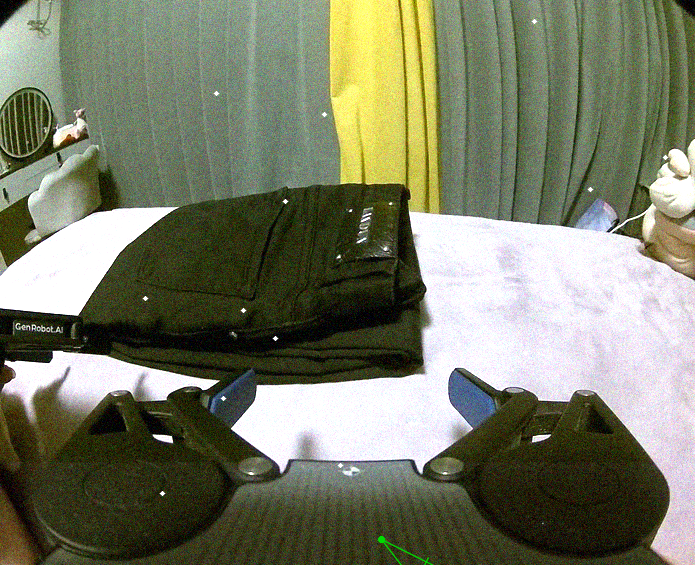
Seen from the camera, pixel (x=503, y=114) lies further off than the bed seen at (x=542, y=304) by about 59.0 cm.
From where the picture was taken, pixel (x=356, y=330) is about 24.2 cm away.
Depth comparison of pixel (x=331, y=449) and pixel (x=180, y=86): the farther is pixel (x=180, y=86).
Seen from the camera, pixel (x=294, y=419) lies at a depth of 20.9 cm.
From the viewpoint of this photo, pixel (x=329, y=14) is 75.3 cm away.
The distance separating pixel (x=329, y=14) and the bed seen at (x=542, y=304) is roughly 105.1 cm.
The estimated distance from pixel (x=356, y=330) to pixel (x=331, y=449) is 9.0 cm.
